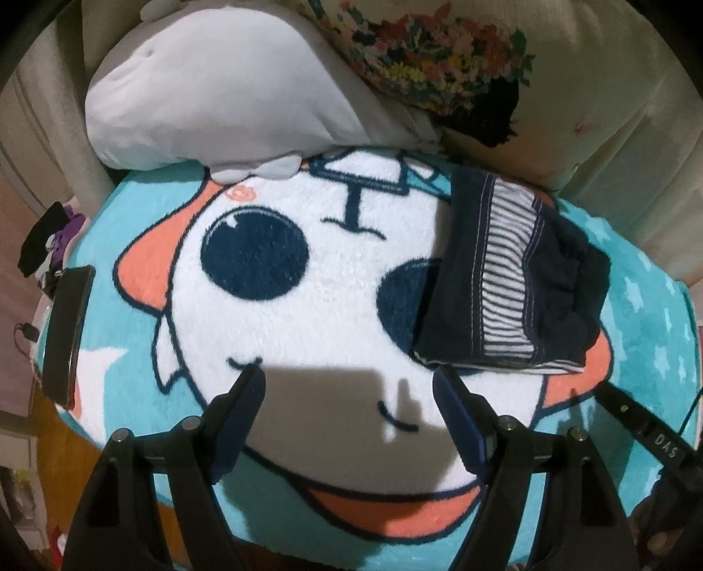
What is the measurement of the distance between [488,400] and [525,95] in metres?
0.24

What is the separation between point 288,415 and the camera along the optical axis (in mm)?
159

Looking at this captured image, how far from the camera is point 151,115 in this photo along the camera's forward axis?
6.35 inches

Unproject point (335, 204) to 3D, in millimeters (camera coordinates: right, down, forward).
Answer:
(-13, -81, 234)

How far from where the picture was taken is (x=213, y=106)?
0.17m

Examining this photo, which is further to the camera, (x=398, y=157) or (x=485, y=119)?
(x=398, y=157)

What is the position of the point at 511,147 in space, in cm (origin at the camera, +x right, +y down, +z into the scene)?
(16.4, -14.8, 20.8)

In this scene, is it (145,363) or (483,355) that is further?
(145,363)

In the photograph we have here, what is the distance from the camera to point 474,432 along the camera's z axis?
7.1 cm

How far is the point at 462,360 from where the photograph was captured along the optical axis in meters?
0.15

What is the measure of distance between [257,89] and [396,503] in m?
0.33

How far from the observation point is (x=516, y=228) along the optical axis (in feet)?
0.51

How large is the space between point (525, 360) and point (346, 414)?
0.12 meters

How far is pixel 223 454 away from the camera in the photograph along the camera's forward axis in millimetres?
66

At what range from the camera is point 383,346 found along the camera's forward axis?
0.595 ft

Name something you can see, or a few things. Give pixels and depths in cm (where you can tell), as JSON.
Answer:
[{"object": "grey-white plush pillow", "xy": [219, 83], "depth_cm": 15.5}, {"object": "pants", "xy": [509, 282], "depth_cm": 15.3}, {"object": "black phone", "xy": [65, 338]}, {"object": "floral cushion", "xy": [440, 56]}, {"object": "cartoon-face blanket", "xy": [307, 316], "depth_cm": 18.9}]

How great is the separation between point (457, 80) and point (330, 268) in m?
0.19
